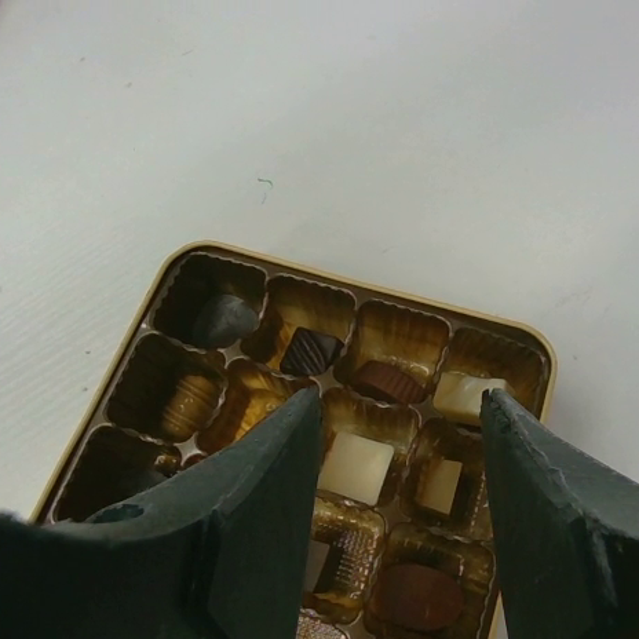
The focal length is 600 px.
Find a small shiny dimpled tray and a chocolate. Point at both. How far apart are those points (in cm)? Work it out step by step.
Small shiny dimpled tray: at (256, 329), depth: about 26.5 cm
Chocolate: at (378, 379), depth: about 26.9 cm
Difference in the image plane: about 5.8 cm
Depth difference = 26.9 - 26.5 = 0.4 cm
Total distance = sqrt(difference in the image plane^2 + depth difference^2) = sqrt(5.8^2 + 0.4^2) = 5.8 cm
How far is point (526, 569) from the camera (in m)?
0.09
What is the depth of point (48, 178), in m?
0.36
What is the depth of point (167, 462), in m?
0.25
